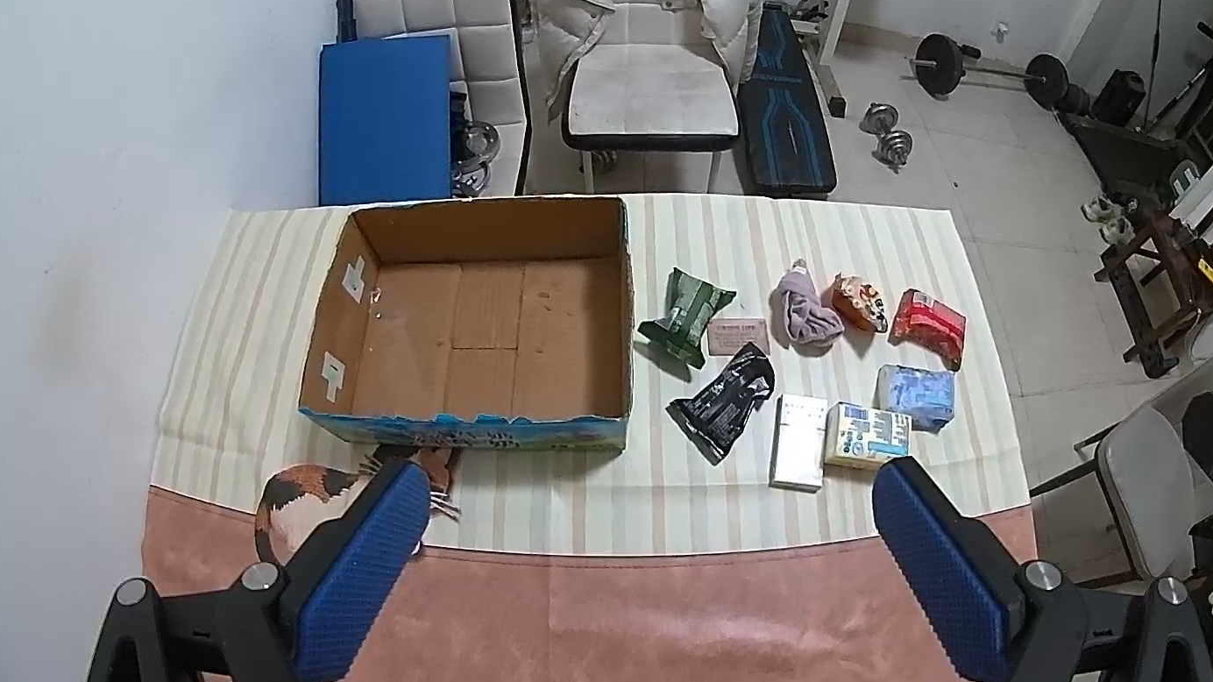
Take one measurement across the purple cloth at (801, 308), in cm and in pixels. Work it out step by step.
True span ≈ 9.9 cm
Opposite edges: (782, 277), (826, 347)
Apparent span = √((826 - 782)² + (347 - 277)²) = 83 px
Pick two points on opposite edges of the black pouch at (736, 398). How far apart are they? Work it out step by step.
True span ≈ 12.3 cm
Opposite edges: (689, 438), (772, 368)
Apparent span = √((772 - 689)² + (438 - 368)²) = 109 px
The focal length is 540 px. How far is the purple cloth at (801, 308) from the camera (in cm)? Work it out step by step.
Depth = focal length × true span / apparent span = 540 × 9.9 / 83 = 64.4 cm
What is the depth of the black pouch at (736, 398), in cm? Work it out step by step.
Depth = focal length × true span / apparent span = 540 × 12.3 / 109 = 60.9 cm
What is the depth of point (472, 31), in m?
1.024
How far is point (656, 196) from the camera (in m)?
0.728
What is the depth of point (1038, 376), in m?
1.426
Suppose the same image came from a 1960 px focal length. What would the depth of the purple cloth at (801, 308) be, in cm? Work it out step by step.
Depth = focal length × true span / apparent span = 1960 × 9.9 / 83 = 233.8 cm
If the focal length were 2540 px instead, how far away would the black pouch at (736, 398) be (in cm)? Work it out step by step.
Depth = focal length × true span / apparent span = 2540 × 12.3 / 109 = 286.6 cm
